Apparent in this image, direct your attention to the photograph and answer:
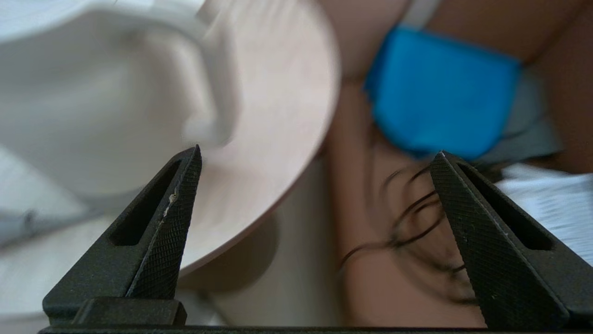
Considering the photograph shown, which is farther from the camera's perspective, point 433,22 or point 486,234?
point 433,22

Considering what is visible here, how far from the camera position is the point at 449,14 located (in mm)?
630

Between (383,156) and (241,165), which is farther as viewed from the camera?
(383,156)

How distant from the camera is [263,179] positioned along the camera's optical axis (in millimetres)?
297

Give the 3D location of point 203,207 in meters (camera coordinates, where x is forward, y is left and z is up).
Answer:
(0.283, 0.089, -0.036)

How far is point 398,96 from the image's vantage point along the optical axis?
0.607 meters

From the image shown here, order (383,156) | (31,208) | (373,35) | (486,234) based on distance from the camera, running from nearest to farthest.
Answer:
(486,234) < (31,208) < (383,156) < (373,35)

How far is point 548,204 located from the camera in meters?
0.533

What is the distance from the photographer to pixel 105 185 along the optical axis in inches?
8.54

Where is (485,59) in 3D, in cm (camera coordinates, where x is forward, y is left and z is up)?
(62.5, -39.7, 23.0)

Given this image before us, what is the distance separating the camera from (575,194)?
21.32 inches

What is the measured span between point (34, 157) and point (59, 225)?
10.1 centimetres

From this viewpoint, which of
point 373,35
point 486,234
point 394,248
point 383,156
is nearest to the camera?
point 486,234

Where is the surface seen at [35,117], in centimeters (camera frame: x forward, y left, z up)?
(15.0, 13.2, 2.6)

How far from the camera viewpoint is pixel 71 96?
0.487ft

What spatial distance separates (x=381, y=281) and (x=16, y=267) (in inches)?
19.86

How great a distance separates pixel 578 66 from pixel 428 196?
42.3cm

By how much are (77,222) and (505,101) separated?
29.88 inches

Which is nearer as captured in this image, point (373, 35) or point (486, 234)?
point (486, 234)

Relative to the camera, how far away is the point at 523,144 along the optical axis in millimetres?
673

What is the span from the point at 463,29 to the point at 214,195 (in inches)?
26.17

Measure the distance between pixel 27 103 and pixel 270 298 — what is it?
845 mm

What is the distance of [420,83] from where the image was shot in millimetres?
610
